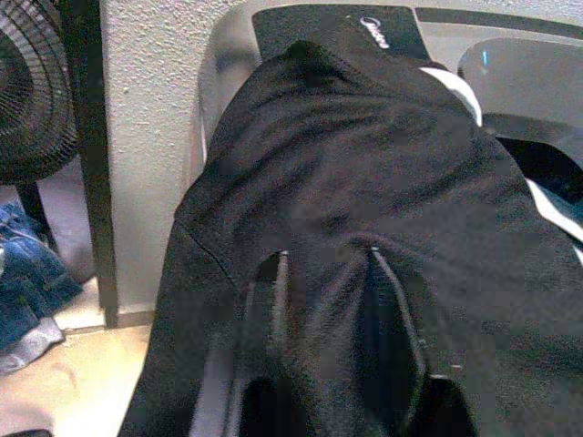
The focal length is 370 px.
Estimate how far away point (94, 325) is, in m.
0.757
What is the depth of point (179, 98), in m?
0.414
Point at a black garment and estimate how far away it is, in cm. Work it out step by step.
Location: (342, 154)
Edge pixels: (173, 230), (557, 230)
Apparent size = 557 − 173 = 384 px
Actual size ≈ 13.6 cm
Distance = focal length × actual size / apparent size = 370 × 13.6 / 384 = 13.1 cm
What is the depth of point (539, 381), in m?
0.091
